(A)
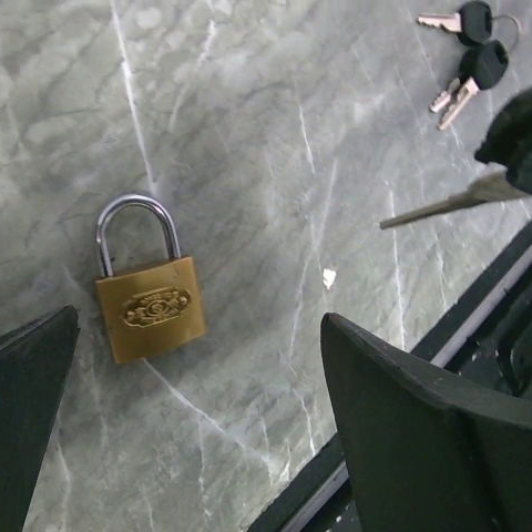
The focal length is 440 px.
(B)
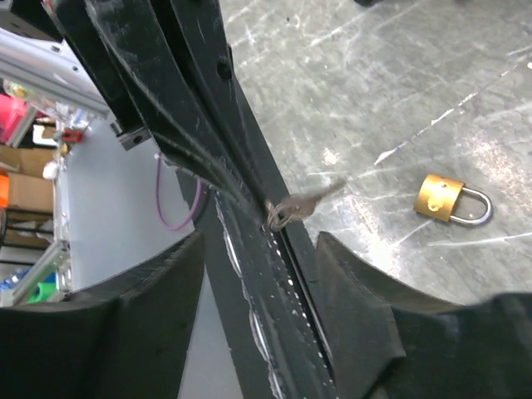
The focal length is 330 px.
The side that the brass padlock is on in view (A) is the left.
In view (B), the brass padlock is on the right.
